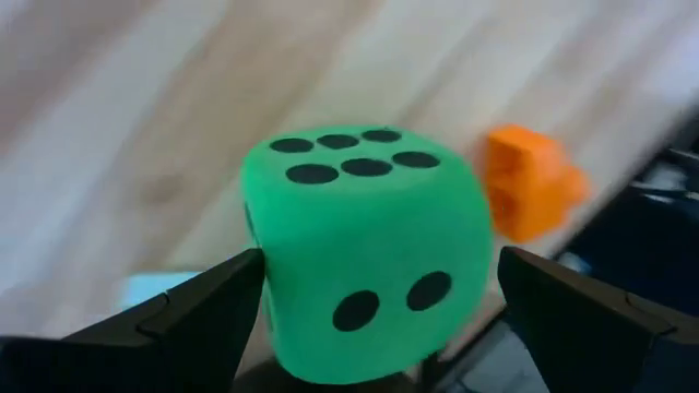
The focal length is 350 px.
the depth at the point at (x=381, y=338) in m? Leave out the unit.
0.117

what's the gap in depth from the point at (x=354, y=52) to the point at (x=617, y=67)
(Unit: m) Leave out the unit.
0.060

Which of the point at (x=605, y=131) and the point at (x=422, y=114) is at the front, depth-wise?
point at (x=422, y=114)

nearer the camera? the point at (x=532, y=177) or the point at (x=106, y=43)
point at (x=106, y=43)

